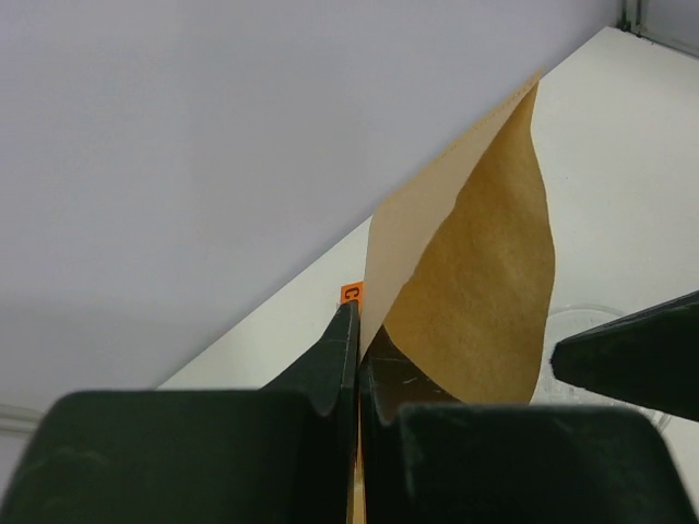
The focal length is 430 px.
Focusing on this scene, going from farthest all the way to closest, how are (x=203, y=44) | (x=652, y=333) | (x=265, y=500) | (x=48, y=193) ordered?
(x=48, y=193), (x=203, y=44), (x=652, y=333), (x=265, y=500)

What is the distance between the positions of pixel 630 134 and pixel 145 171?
651mm

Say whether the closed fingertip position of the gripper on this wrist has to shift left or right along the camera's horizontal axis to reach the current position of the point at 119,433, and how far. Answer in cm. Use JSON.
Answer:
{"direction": "left", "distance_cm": 1.9}

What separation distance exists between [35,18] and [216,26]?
16.7 centimetres

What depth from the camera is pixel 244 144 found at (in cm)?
57.3

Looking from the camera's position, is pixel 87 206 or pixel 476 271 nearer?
pixel 476 271

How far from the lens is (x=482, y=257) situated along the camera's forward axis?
0.135 meters

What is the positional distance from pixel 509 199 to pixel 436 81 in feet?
1.851

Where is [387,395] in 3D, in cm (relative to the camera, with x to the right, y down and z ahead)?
(0.6, 2.3, 7.5)

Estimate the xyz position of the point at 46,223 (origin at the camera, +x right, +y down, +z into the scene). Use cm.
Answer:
(-38.8, -5.0, 53.0)

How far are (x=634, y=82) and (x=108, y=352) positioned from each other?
924 millimetres

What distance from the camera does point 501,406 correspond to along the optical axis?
0.033 metres

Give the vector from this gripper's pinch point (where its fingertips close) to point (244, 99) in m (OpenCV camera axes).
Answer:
(-0.140, -0.224, 0.385)

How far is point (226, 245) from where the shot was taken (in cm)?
66.9

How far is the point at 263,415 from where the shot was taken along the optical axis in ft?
0.106

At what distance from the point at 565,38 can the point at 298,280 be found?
1.945 ft

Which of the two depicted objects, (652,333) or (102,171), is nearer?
(652,333)

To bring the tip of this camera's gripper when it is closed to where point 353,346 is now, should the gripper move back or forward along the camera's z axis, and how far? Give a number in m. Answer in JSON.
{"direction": "back", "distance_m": 0.045}

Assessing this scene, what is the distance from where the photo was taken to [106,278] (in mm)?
618

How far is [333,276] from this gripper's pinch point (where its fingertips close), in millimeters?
577

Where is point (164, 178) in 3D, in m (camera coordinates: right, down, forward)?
(-0.250, -0.111, 0.556)

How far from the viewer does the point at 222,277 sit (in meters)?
0.708

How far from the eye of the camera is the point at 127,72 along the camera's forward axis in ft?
1.515

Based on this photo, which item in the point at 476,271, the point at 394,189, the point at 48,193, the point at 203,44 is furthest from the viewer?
the point at 394,189

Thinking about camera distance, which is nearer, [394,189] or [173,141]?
[173,141]

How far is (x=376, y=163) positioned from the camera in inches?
27.00

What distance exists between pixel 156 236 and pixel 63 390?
0.357m
